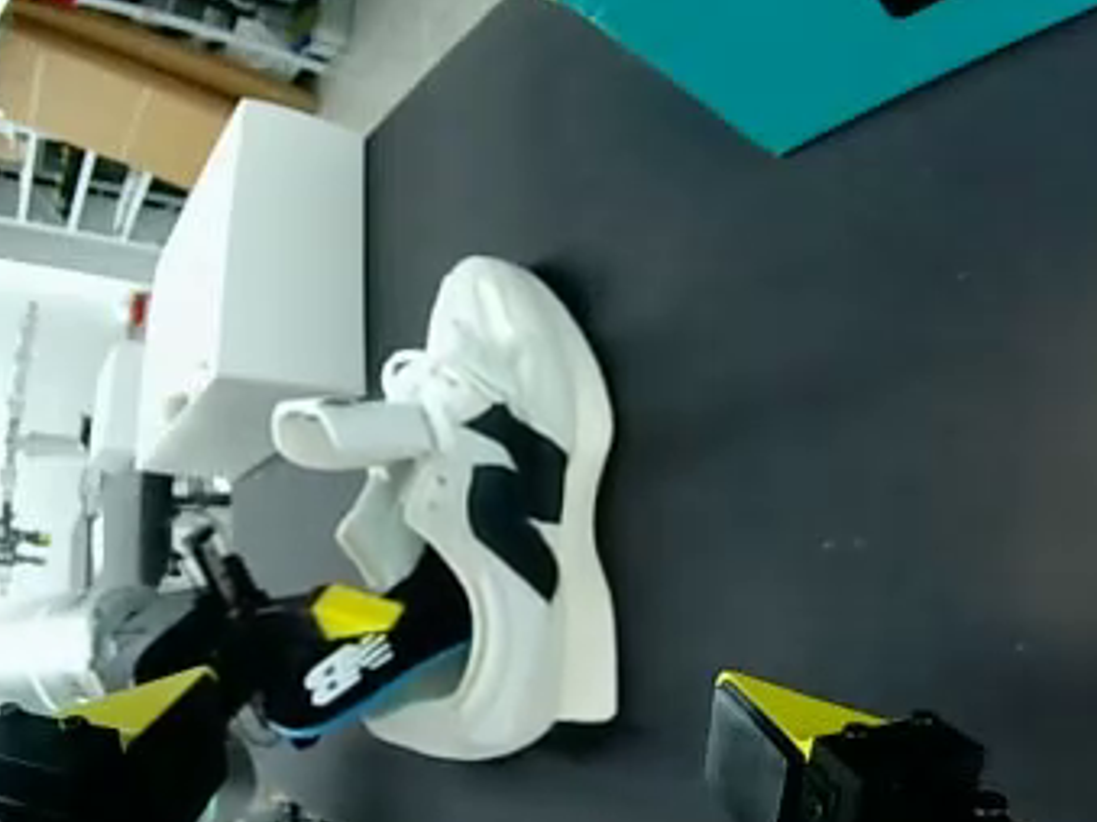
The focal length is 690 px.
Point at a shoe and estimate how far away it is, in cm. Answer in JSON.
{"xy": [490, 480], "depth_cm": 33.2}
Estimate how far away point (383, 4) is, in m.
2.72
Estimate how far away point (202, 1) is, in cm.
276.5
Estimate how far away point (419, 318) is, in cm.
55.1
